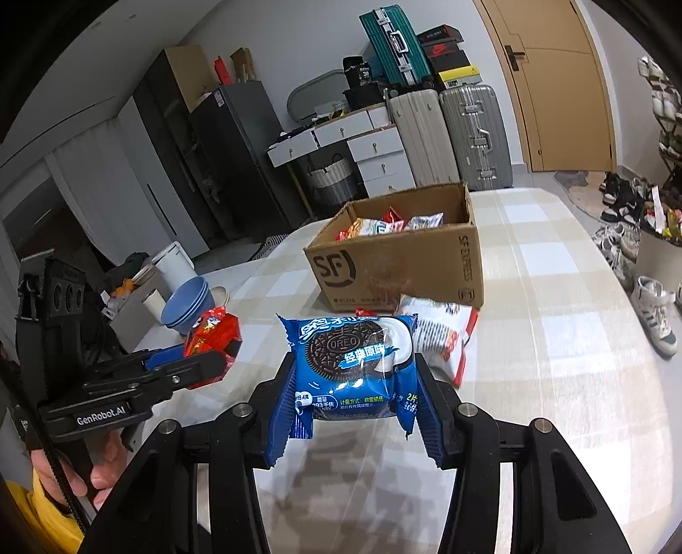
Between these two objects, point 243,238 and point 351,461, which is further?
point 243,238

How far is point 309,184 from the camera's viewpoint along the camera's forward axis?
2.022 metres

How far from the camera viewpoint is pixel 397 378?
98 mm

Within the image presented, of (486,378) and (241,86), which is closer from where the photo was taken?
(486,378)

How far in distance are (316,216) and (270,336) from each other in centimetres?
190.7

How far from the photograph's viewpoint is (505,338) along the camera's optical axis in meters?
0.223

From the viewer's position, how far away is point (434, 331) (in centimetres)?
21.6

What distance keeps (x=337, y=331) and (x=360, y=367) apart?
2.0 cm

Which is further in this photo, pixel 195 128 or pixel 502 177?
pixel 195 128

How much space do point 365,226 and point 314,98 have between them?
6.797 feet

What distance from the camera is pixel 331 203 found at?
6.517 feet

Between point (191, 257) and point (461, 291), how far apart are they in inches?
141.82

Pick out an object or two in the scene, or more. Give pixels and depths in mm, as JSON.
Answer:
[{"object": "blue Oreo packet", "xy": [352, 363], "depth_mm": 103}]

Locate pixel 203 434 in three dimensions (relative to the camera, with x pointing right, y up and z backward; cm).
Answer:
(-4.5, -4.9, -6.5)

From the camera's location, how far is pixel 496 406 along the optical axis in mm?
173

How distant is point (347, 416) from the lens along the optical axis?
0.100 metres

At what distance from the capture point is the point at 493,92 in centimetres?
106.4

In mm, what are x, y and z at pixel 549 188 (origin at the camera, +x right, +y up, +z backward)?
(1405, 635, -1310)
